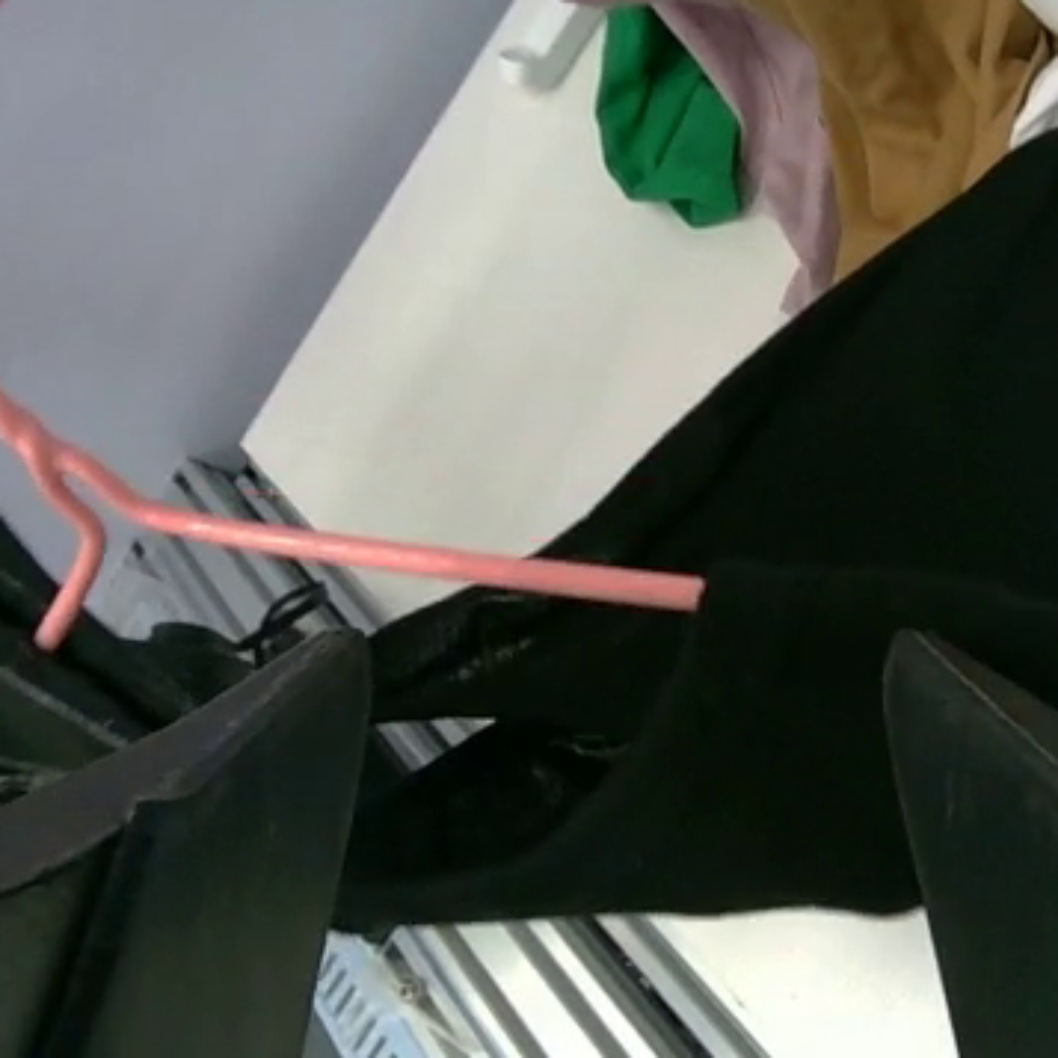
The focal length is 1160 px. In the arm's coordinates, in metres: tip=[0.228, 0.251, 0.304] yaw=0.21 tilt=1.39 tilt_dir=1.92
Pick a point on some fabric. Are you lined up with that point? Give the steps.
Fabric: at (1056, 481)
Where the gripper would land if it went straight down: (822, 746)
Offset right in the image: about 0.000 m
Offset up in the image: about 0.122 m
Image right, in the arm's axes = (cos(yaw), sin(yaw)) = (cos(0.21), sin(0.21)) = (0.978, 0.208)
Image up, in the arm's axes = (-sin(yaw), cos(yaw)) = (-0.208, 0.978)
Move = offset right * image right + offset up * image up = 0.000 * (0.978, 0.208) + 0.122 * (-0.208, 0.978) = (-0.025, 0.119) m
New position = tip + move = (0.228, 0.251) + (-0.025, 0.119) = (0.203, 0.370) m
Length of the move = sqrt((-0.025)^2 + 0.119^2) = 0.122 m
Lined up (within 0.02 m)? 0.122 >= 0.02, so no
